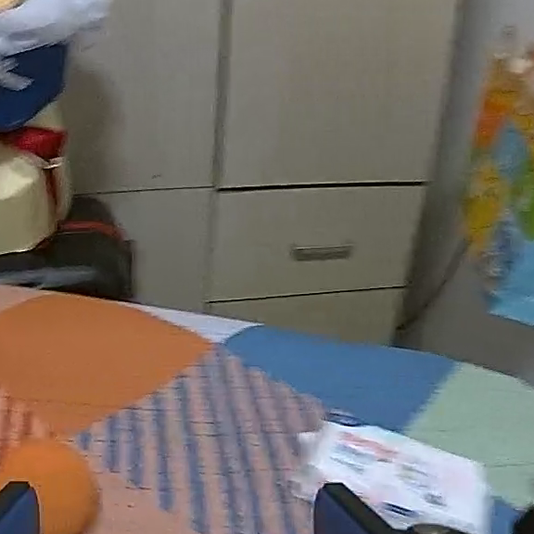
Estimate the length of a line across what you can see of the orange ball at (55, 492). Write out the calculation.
True size ≈ 4.2 cm
Opposite edges: (18, 443), (84, 529)
Size in the image = √((84 − 18)² + (529 − 443)²) = 108 px
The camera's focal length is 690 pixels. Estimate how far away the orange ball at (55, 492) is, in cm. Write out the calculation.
Depth = focal length × true size ÷ size in the image = 690 × 4.2 ÷ 108 = 26.8 cm
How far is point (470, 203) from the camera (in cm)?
75.2
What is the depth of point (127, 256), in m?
0.794
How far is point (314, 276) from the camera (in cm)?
106.9
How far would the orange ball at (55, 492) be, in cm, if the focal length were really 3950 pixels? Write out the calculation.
Depth = focal length × true size ÷ size in the image = 3950 × 4.2 ÷ 108 = 153.6 cm
